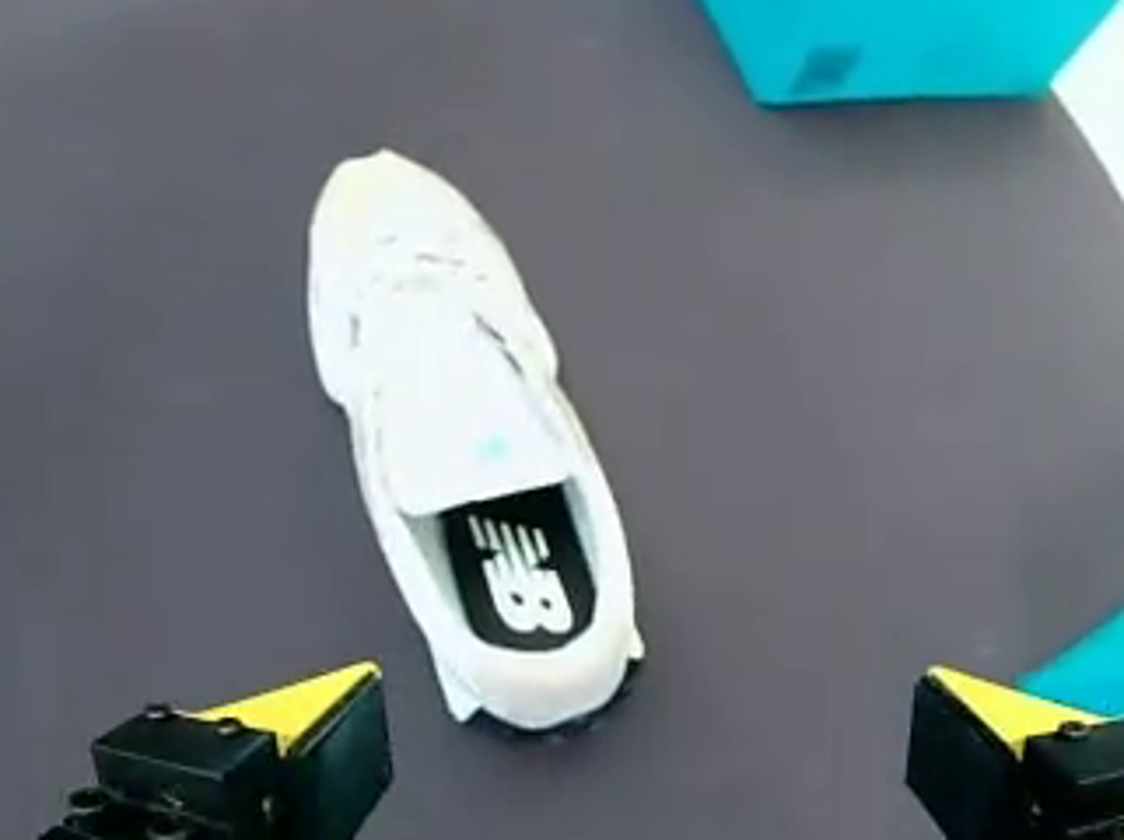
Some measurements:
From what you can see, is the shoe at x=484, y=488 too wide to fit between fingers opened to 4 cm? Yes or no? yes
answer left or right: which way must the small teal box at x=821, y=22 move to be horizontally centred in the image? left
Which direction, right or left, gets the insole over to the small teal box at x=821, y=22? right
